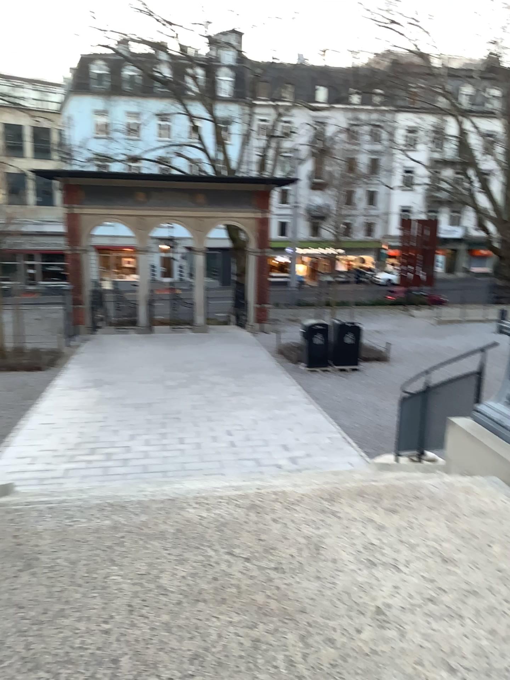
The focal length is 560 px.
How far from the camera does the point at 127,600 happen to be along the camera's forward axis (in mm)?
2383

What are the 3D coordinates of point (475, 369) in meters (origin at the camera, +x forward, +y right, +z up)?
(4.68, 1.84, -0.30)

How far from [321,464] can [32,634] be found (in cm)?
234

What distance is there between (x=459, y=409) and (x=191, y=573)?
2796mm

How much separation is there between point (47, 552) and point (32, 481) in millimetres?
915

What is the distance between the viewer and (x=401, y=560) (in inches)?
107

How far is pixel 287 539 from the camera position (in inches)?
114

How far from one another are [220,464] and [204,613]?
160cm

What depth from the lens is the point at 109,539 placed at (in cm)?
285

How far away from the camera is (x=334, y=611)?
235 cm

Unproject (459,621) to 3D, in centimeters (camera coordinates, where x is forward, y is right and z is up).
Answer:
(230, 84, -118)

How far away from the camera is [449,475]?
3719 millimetres

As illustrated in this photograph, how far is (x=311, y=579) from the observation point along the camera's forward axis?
256 centimetres

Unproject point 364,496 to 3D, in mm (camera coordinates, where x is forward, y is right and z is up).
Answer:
(3354, 654, -976)

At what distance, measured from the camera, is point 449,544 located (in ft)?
9.42

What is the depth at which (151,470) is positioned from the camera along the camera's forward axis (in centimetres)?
373
